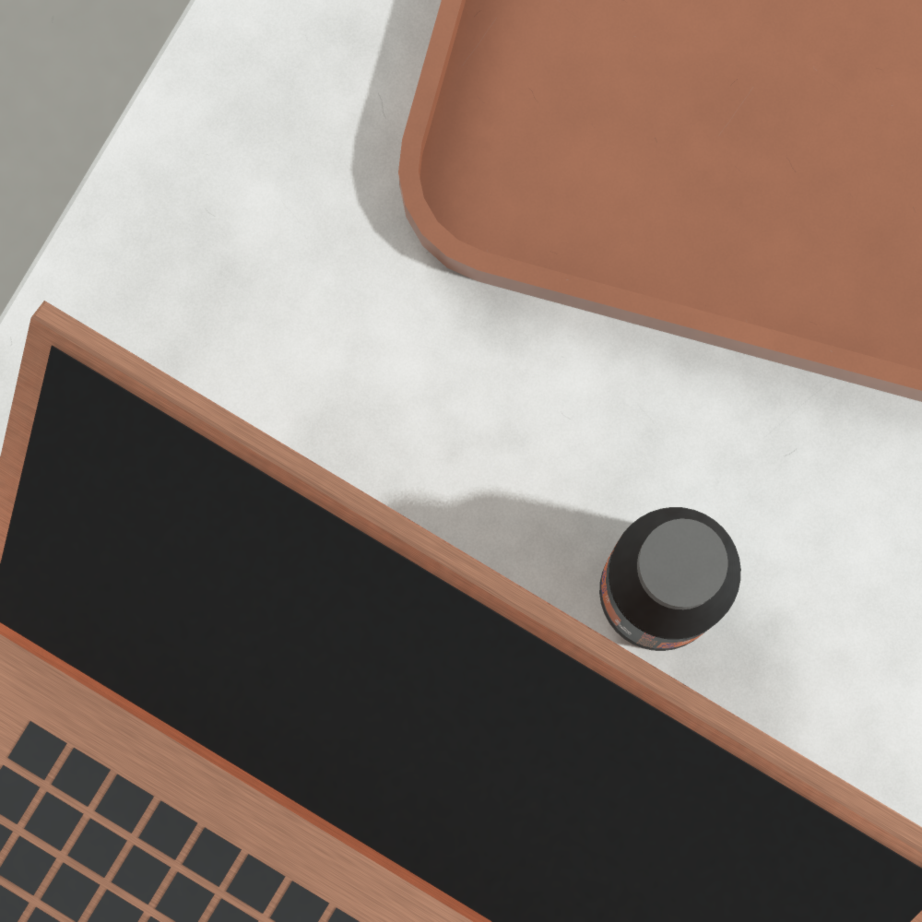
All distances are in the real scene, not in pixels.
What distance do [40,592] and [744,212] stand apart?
304 mm

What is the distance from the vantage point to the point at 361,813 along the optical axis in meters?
1.134

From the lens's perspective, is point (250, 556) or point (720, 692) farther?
point (720, 692)

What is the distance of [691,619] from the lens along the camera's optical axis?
108.4 centimetres

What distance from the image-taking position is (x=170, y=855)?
115.8 centimetres

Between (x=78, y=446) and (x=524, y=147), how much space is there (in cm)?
25.1

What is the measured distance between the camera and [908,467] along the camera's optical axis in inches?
46.79

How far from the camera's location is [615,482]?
1188 mm

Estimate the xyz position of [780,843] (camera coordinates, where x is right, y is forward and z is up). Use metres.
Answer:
(0.103, 1.007, -0.123)

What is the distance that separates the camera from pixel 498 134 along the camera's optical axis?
3.937 feet

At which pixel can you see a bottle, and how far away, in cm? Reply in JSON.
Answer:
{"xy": [669, 578], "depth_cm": 106.0}

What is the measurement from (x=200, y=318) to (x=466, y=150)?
4.74 inches

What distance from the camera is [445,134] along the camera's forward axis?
1200 mm

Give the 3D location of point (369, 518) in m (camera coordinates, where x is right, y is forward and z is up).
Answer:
(-0.029, 0.983, -0.018)

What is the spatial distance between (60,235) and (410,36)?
15.5cm

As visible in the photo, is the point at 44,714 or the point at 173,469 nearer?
the point at 173,469

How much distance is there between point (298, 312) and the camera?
3.920 ft

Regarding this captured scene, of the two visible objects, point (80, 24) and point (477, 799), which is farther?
point (80, 24)
